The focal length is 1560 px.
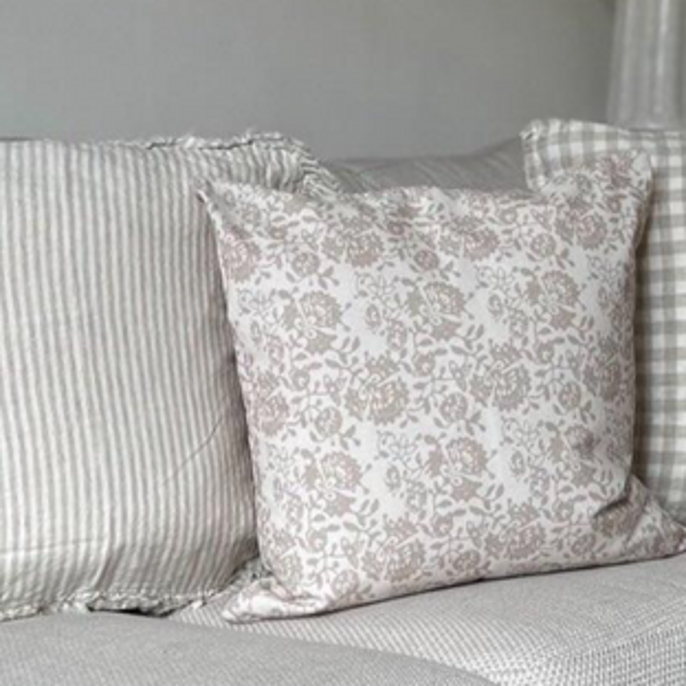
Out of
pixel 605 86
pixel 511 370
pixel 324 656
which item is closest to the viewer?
pixel 324 656

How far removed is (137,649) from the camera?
4.16 ft

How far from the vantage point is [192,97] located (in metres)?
2.41

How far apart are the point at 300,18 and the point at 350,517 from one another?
1.35 metres

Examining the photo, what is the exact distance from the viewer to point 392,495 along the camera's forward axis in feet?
4.65

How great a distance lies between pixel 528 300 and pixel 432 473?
0.69 feet

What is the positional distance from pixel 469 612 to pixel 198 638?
236 millimetres

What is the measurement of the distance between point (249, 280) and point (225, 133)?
1.04m

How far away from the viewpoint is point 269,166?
164 cm

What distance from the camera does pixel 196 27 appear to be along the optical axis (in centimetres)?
241

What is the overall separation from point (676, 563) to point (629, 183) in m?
0.41

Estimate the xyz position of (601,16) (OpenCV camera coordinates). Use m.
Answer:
(0.55, -0.69, 3.25)

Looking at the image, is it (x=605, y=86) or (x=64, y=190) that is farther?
(x=605, y=86)

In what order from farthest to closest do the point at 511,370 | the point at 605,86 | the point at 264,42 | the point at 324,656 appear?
the point at 605,86, the point at 264,42, the point at 511,370, the point at 324,656

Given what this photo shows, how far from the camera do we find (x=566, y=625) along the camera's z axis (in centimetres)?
132

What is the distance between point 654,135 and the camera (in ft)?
5.71

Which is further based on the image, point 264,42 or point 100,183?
point 264,42

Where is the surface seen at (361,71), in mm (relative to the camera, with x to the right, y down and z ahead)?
(32, -471, 2683)

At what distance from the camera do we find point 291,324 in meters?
1.45

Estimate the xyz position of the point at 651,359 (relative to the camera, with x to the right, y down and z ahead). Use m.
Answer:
(0.33, 0.02, 1.68)

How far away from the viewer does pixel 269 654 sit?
127 cm

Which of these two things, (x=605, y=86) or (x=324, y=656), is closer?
(x=324, y=656)

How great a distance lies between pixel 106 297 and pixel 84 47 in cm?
91
